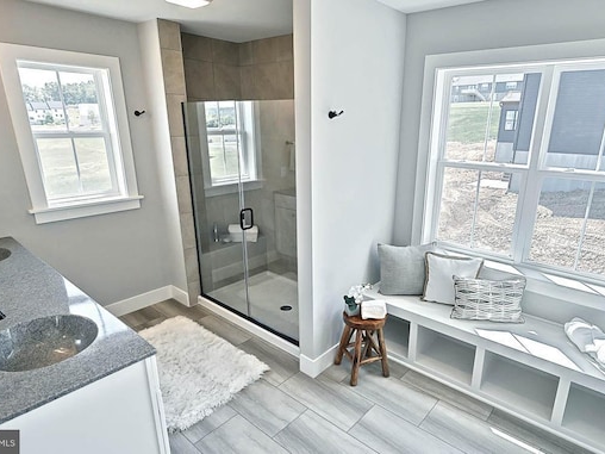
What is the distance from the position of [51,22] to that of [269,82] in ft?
5.79

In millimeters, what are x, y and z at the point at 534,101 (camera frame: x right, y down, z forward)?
(1507, -813, 2192)

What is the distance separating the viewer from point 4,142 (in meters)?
2.57

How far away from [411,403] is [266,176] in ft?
6.93

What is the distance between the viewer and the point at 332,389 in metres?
2.37

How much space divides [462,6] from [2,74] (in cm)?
308

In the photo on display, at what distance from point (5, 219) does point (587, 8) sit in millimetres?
3924

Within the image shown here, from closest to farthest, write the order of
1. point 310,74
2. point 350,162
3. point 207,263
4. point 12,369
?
point 12,369
point 310,74
point 350,162
point 207,263

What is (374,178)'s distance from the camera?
8.65 ft

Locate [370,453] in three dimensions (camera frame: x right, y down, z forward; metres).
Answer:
(0.37, 1.22, 1.89)

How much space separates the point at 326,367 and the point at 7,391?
185 cm

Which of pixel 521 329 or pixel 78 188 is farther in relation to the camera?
pixel 78 188

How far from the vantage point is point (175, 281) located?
3.63m

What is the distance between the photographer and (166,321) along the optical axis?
3237 millimetres

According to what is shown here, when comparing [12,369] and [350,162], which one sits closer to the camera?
[12,369]

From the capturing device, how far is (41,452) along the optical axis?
1.19 meters

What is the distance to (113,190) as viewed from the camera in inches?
126

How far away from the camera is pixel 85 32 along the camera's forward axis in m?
2.77

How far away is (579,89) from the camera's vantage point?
2.02 m

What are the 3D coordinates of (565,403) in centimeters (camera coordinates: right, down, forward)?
(146, 98, 186)

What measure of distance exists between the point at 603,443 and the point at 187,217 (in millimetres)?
3328

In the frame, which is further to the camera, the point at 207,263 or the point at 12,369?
the point at 207,263

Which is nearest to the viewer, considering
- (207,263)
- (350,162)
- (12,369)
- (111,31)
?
(12,369)
